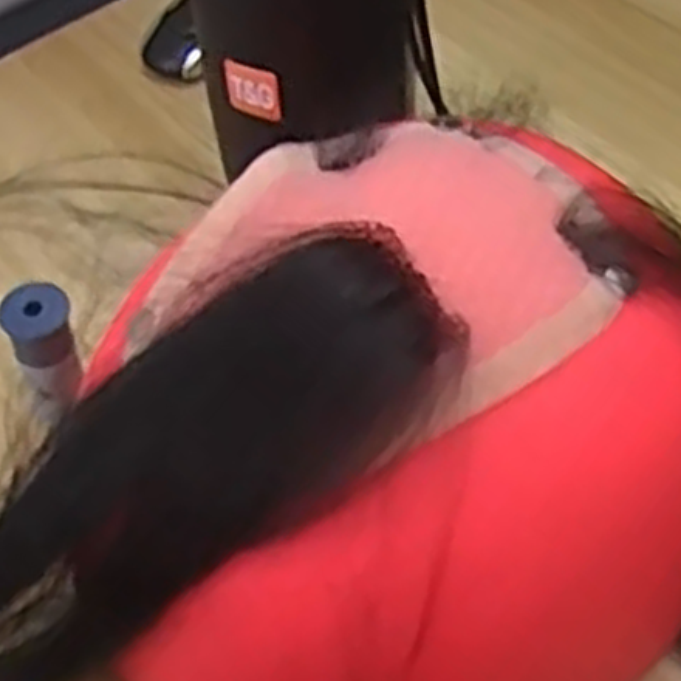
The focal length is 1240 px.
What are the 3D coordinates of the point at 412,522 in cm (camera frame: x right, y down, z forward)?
(1.6, 4.0, 28.1)

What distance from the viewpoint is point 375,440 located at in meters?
0.283

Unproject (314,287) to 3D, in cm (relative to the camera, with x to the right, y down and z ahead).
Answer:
(-0.6, -1.3, 28.6)

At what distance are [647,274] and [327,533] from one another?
10.2cm

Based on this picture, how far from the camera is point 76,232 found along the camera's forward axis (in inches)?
18.86

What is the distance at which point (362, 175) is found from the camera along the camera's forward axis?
0.319 m

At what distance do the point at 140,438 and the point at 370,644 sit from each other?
72mm

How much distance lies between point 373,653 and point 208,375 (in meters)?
0.074

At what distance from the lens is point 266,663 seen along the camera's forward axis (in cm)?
30.7

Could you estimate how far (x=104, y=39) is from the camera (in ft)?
1.757

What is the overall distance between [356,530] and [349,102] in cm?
15.1

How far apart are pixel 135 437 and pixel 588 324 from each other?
0.112 metres

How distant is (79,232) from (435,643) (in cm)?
25.0

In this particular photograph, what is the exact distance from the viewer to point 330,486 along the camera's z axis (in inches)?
11.17

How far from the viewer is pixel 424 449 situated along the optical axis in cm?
28.2

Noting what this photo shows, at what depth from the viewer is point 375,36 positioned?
36.8cm

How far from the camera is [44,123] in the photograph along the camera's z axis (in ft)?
1.660

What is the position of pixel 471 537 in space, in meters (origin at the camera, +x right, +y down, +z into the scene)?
(0.029, 0.044, 0.286)
